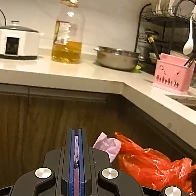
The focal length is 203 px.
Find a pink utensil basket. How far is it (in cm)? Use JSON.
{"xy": [173, 71], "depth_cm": 71.0}
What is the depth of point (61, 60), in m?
1.036
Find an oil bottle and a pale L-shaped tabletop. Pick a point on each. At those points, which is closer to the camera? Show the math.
Oil bottle: at (67, 32), depth ≈ 99.9 cm
Pale L-shaped tabletop: at (20, 69), depth ≈ 69.2 cm
Compare the depths: 69.2 < 99.9
Closer to the camera: pale L-shaped tabletop
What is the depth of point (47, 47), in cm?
120.3
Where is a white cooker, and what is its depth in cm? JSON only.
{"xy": [12, 42], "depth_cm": 85.8}
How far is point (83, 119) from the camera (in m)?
0.772
